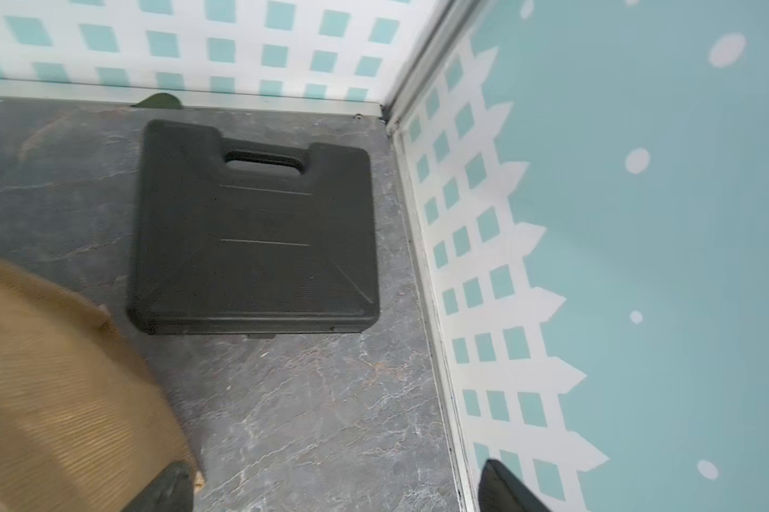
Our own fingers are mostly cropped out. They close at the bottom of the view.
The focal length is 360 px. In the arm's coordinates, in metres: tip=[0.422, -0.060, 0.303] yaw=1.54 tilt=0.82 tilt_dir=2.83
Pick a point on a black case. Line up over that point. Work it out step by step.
Black case: at (255, 247)
Where the gripper would land: (255, 430)
Error right in the image ≈ -0.019 m
Error up in the image ≈ 0.154 m
Image right, in the arm's axes = (cos(yaw), sin(yaw)) = (cos(1.54), sin(1.54)) = (0.031, 1.000)
Image up, in the arm's axes = (-sin(yaw), cos(yaw)) = (-1.000, 0.031)
Move = error right × image right + error up × image up = -0.019 × (0.031, 1.000) + 0.154 × (-1.000, 0.031) = (-0.155, -0.014) m
Target = tip + move = (0.422, -0.060) + (-0.155, -0.014) = (0.267, -0.074) m
Distance to move = √((-0.155)² + (-0.014)²) = 0.156 m
Lined up to begin with (within 0.02 m)? 0.156 ≥ 0.02, so no
